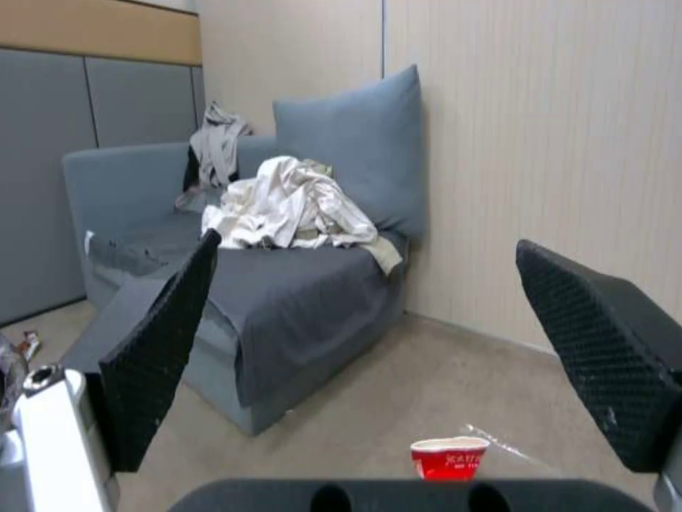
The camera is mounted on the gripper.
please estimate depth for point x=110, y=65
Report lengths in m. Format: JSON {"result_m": 1.70}
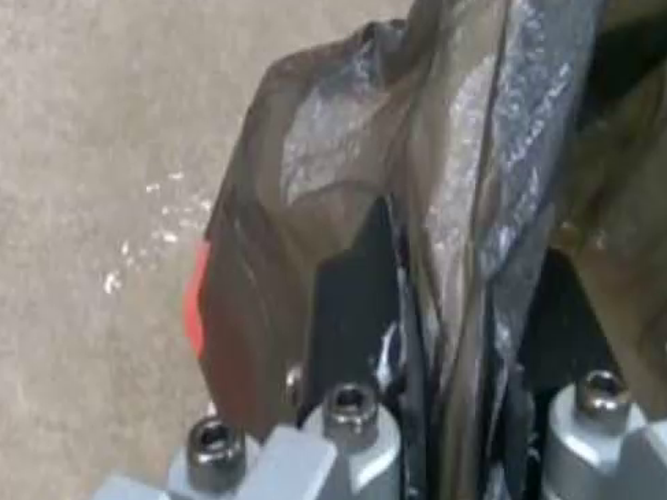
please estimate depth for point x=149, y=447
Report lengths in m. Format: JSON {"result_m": 0.45}
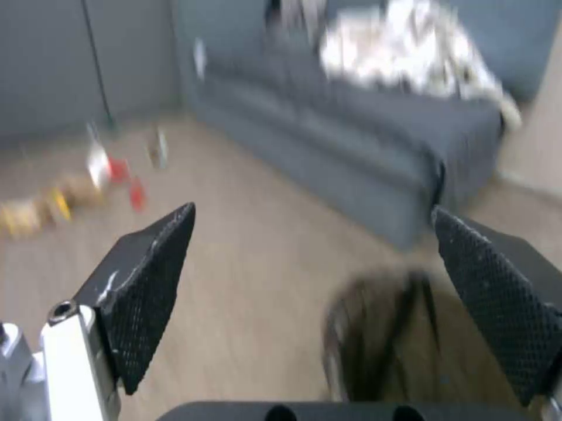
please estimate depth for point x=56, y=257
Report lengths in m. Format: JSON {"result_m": 0.75}
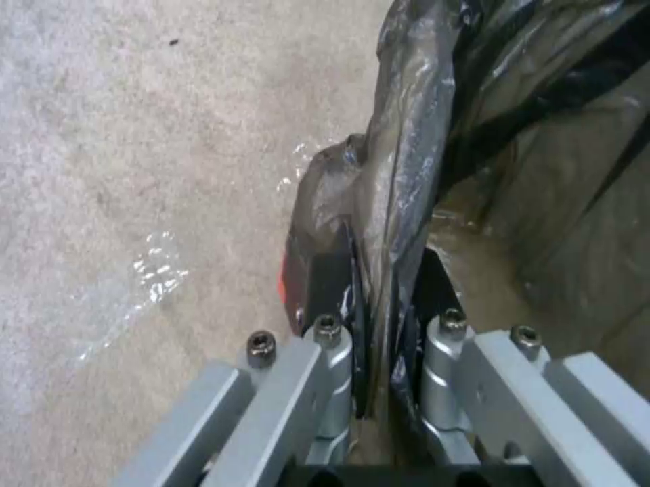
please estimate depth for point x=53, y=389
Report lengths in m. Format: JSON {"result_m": 0.25}
